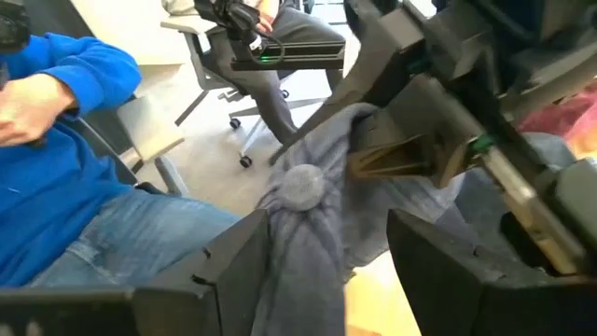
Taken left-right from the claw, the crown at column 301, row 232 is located 1.1 cm left.
